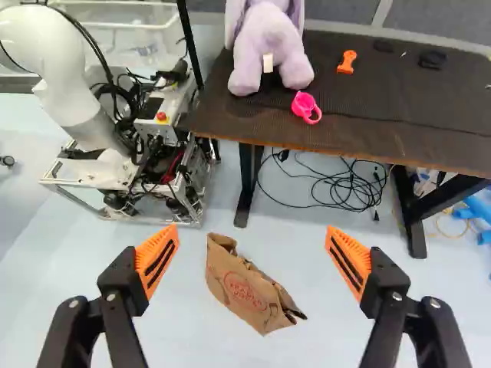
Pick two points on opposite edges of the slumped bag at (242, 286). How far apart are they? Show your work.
True size ≈ 33.5 cm
Opposite edges: (206, 251), (284, 326)
Size in pixels = √((284 - 206)² + (326 - 251)²) = 108 px
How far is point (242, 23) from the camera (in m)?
0.422
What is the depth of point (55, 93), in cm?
36.2
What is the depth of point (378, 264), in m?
0.121
